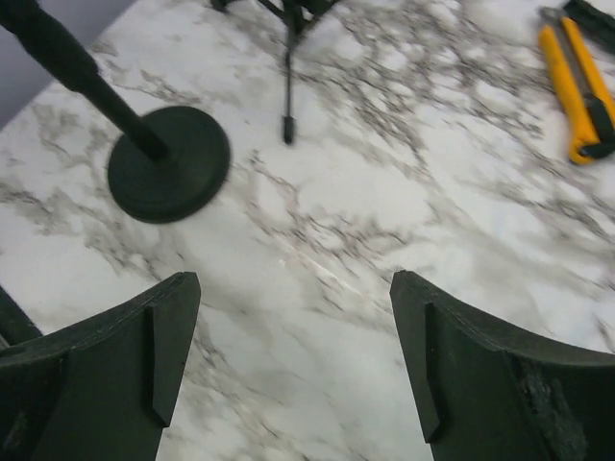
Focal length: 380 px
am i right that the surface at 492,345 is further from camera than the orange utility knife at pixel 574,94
no
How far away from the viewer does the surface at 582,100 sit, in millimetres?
273
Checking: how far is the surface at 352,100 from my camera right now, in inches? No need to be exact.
13
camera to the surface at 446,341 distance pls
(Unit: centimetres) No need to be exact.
9
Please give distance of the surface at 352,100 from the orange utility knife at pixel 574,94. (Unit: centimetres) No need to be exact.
17
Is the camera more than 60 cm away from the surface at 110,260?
no
